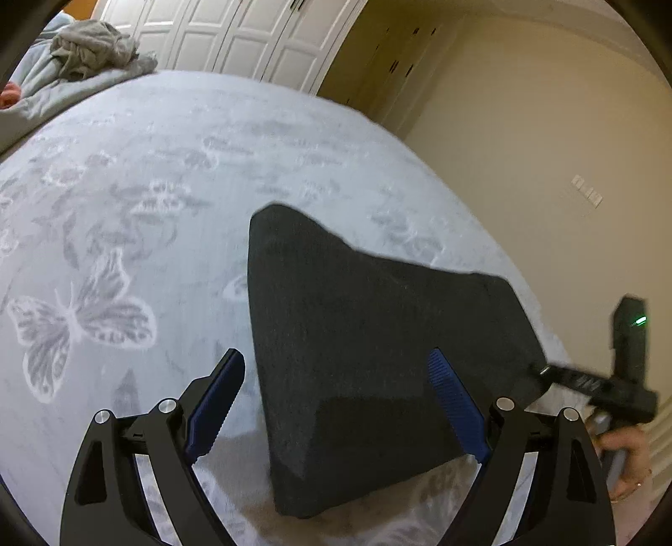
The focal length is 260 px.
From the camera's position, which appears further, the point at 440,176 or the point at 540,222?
the point at 440,176

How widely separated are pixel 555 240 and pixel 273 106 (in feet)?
5.709

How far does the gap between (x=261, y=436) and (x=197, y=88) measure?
40.58 inches

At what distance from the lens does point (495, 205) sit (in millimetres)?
1674

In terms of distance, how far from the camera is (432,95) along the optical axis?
2225 mm

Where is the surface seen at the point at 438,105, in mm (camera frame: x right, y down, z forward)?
(1096, -1896, 2161)

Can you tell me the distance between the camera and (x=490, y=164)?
168.4 centimetres

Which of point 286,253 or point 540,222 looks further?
point 540,222

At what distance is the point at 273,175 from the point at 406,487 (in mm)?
393

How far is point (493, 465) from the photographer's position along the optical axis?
0.145 ft

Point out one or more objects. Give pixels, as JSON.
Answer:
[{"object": "green indicator lamp", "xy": [639, 321]}, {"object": "ring", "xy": [639, 484]}]

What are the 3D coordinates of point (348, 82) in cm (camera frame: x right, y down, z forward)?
(18.5, -319.1, 324.3)

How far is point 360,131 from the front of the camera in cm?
86.5

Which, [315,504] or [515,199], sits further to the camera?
[515,199]

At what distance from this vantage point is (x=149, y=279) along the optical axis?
0.162 metres

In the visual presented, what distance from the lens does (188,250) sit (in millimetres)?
197

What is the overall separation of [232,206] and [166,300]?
14.1 centimetres

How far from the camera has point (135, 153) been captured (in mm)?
260
